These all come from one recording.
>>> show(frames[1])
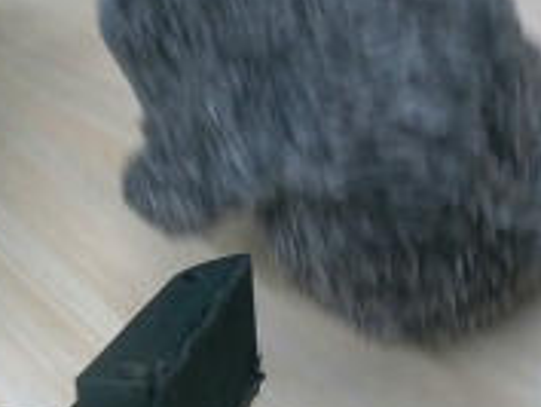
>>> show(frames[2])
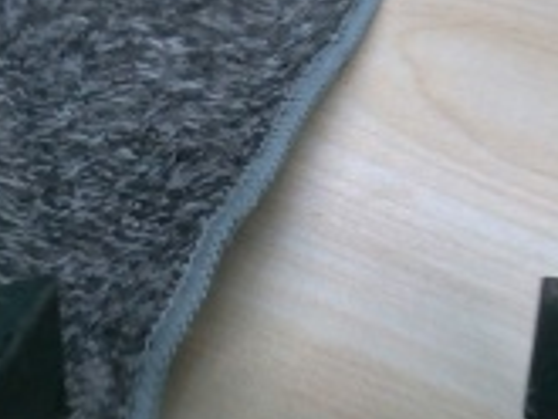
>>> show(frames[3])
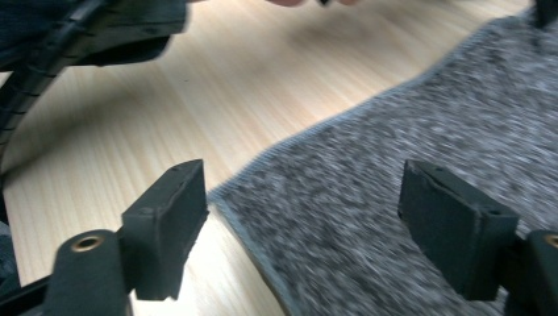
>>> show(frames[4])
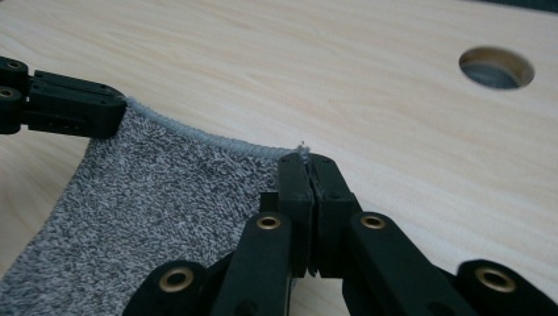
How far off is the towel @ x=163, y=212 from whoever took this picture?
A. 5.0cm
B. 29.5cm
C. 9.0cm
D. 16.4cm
D.
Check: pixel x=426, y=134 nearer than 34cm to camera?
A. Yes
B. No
A.
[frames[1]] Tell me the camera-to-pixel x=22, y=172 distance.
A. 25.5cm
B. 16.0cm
A.
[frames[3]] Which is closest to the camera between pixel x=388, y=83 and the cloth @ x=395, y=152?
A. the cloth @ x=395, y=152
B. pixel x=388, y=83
A.
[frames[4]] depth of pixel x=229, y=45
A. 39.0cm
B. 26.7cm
B.
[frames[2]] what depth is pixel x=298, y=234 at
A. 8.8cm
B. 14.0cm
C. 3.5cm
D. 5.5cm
B.
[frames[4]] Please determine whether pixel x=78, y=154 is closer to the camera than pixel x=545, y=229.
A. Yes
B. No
B.
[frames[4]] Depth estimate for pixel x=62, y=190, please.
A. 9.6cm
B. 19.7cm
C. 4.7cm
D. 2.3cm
B.
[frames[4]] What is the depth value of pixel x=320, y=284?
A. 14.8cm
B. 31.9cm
A.
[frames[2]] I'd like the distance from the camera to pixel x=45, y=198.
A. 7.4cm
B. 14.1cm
B.
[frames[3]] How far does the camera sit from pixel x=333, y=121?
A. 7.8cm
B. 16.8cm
B.
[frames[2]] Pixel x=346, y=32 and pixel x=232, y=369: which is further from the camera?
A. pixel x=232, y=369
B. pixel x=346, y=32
B.
